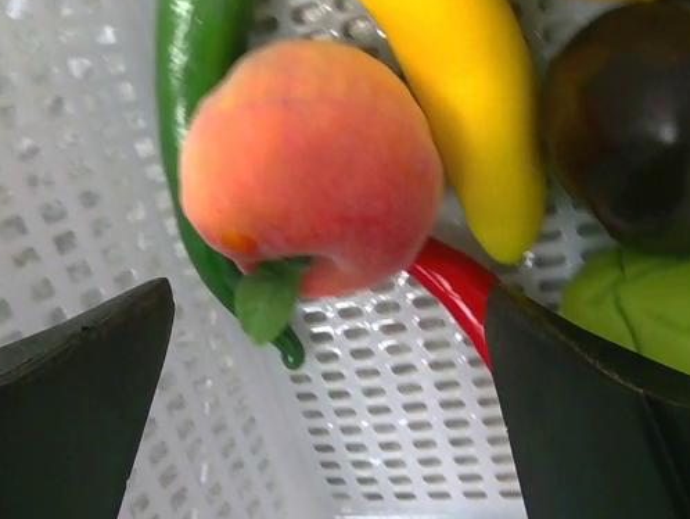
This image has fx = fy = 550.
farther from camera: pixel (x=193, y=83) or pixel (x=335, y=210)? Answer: pixel (x=193, y=83)
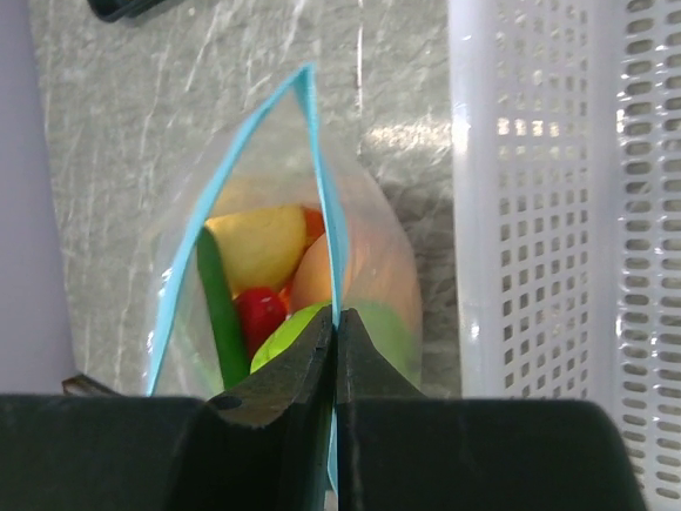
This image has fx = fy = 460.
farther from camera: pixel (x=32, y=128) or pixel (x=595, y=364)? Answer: pixel (x=32, y=128)
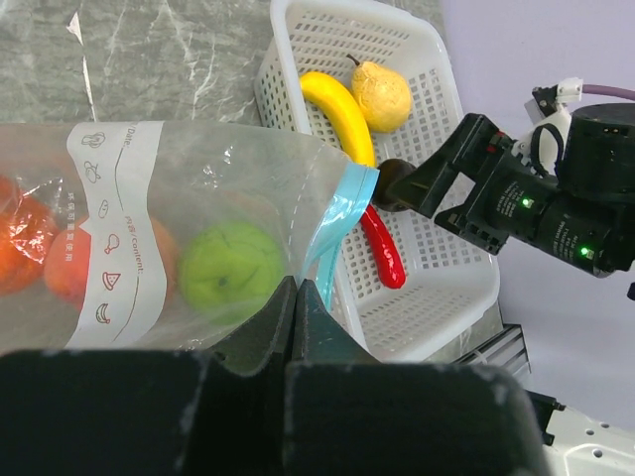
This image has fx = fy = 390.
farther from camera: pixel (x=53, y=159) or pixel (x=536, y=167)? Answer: pixel (x=536, y=167)
